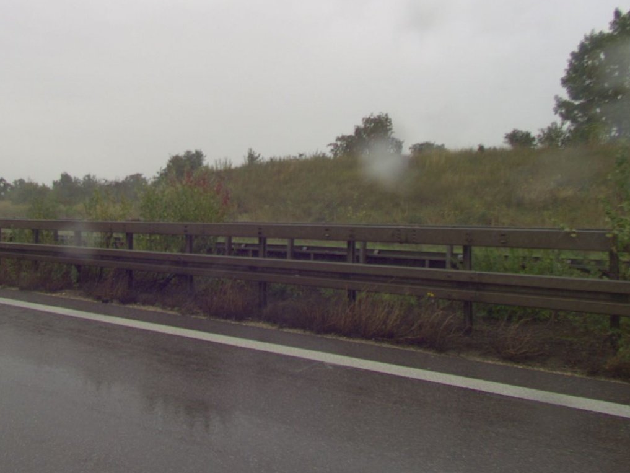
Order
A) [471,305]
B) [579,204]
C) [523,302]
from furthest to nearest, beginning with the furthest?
[579,204] > [471,305] > [523,302]

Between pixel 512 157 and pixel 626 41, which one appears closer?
pixel 512 157

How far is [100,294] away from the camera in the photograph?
30.0ft

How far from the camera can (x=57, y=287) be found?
9829 mm

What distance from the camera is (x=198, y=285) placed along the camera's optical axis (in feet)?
29.8

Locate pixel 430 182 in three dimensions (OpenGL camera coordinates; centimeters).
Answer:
(646, 306, -3740)

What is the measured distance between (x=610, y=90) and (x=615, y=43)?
124 inches

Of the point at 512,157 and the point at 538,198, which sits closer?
the point at 538,198

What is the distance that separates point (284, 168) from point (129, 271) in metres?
36.5

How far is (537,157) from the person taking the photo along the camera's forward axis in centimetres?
3691

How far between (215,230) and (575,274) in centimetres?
431

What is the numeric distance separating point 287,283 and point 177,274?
188cm

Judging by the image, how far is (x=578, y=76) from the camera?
161 feet

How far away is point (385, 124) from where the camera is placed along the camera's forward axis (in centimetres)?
8123

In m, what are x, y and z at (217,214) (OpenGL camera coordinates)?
(-1.47, 0.32, -9.27)

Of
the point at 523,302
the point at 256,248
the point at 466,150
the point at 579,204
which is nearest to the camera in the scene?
the point at 523,302

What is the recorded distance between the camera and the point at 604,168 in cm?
3392

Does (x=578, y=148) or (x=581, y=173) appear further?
(x=578, y=148)

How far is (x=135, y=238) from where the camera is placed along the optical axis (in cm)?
1120

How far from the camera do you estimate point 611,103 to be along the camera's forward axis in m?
46.4

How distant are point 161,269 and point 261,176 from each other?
3693 centimetres

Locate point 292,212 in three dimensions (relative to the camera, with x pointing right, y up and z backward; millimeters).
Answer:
(-1419, 1389, -37746)

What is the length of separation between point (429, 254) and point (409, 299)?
2753mm
